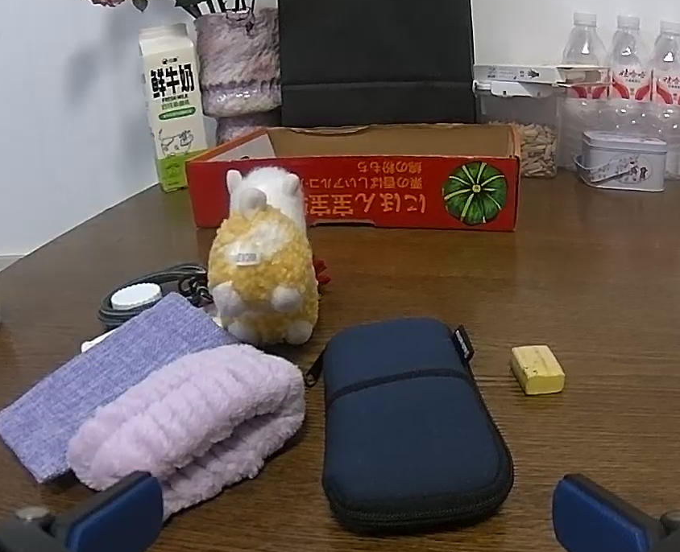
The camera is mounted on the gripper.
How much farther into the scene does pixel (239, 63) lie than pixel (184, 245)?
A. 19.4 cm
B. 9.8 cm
A

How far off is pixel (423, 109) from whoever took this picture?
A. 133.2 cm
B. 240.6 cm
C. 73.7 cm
C

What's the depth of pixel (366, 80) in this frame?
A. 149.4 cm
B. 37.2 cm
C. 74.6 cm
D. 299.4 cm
C

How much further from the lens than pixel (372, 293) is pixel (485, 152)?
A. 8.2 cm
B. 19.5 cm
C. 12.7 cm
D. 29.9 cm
D

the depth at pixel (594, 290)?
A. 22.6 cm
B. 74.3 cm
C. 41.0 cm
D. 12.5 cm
C

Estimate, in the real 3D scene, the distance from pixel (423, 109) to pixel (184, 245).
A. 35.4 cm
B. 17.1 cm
A

